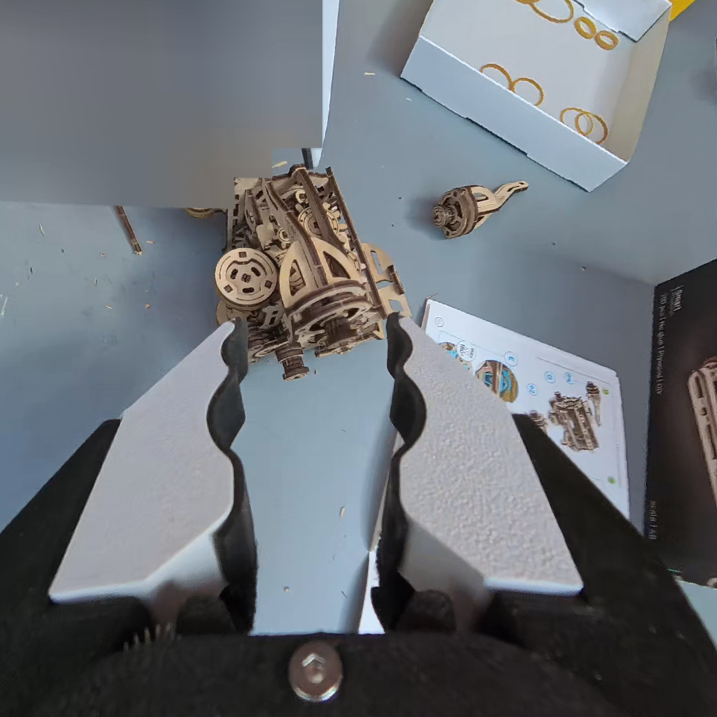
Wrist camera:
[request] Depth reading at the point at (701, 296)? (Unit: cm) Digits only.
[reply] 30.8
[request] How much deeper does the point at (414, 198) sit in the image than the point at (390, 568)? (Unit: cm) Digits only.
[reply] 7.8
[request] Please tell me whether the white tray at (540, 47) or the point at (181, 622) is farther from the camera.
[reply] white tray at (540, 47)
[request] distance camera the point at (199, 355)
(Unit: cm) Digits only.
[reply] 11.1
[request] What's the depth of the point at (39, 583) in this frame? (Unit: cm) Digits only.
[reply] 5.9
